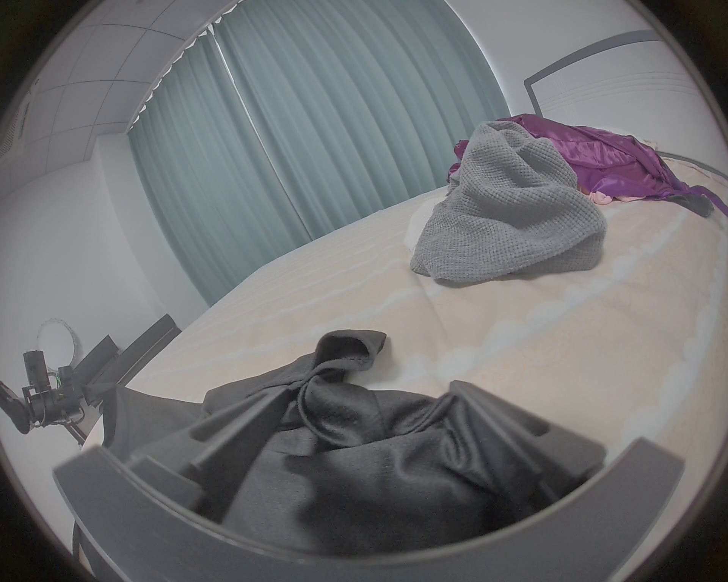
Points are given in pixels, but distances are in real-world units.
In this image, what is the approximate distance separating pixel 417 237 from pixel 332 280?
142 millimetres

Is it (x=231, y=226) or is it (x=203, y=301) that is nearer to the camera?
(x=231, y=226)

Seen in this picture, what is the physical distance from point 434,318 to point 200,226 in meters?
2.26

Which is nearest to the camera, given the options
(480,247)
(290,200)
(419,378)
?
(419,378)

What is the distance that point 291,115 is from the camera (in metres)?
1.02

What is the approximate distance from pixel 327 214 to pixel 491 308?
1.41m

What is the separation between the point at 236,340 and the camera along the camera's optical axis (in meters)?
0.26

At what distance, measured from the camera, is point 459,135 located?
101.2cm

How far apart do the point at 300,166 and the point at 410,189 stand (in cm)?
78.1

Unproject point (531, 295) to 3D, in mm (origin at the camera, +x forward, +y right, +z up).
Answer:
(106, 110, -3)

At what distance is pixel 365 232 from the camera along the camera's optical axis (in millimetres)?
571

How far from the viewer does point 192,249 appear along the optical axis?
166.1 cm

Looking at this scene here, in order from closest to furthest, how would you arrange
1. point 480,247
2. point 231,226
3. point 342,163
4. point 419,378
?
point 419,378
point 480,247
point 342,163
point 231,226

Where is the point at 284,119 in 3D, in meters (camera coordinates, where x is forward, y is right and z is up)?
(1.040, -0.554, 1.186)

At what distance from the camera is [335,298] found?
0.774 feet

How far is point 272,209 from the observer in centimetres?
138.7

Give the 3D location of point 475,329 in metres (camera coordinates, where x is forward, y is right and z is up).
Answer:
(0.108, 0.067, -0.023)

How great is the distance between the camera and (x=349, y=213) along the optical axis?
52.56 inches

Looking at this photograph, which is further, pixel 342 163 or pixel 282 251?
pixel 282 251

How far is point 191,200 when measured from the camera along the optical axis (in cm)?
139.5

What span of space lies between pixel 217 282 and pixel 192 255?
0.42 meters

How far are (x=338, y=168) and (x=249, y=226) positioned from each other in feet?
2.91

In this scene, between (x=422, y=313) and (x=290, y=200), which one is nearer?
(x=422, y=313)
